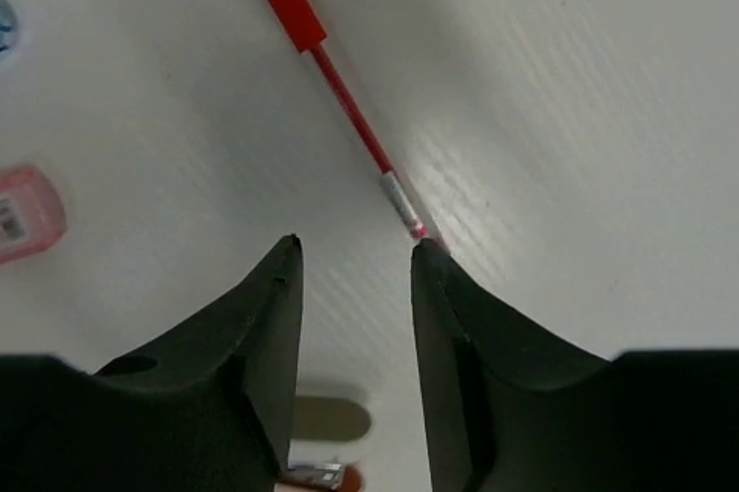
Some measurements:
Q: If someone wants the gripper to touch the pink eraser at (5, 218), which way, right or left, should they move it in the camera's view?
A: left
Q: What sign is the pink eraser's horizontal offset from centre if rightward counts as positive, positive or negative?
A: negative
